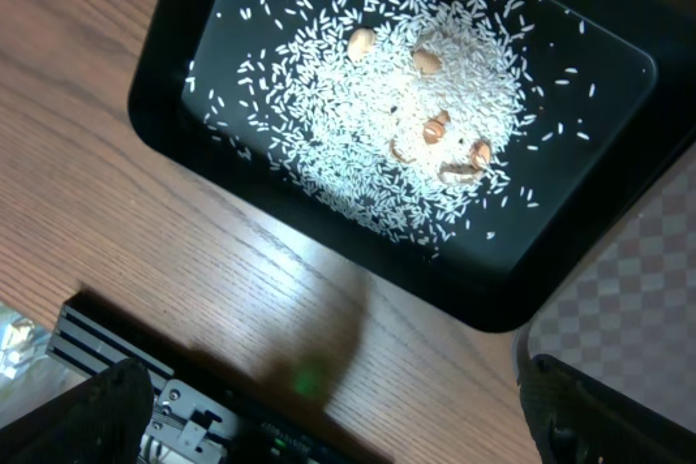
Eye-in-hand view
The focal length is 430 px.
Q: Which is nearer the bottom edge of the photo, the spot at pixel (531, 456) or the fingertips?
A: the spot at pixel (531, 456)
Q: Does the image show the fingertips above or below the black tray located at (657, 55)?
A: below
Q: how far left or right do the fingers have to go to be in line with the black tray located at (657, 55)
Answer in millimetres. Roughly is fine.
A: 173 to the right
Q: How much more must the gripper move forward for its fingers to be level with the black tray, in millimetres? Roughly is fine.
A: 170
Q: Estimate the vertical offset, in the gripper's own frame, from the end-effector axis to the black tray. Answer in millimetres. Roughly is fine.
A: 58 up
